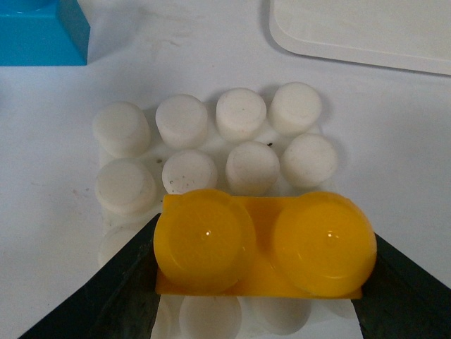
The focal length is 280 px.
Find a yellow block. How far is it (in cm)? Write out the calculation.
Pixel: (307, 245)
Endpoints: (154, 242), (375, 246)
Size in pixels = sqrt((375 - 154)^2 + (246 - 242)^2) = 221 px
True size ≈ 5.7 cm
Depth = focal length * true size / size in pixels = 280 * 5.7 / 221 = 7.2 cm
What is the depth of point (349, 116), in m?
0.180
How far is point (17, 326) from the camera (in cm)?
12.8
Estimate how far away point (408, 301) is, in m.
0.067
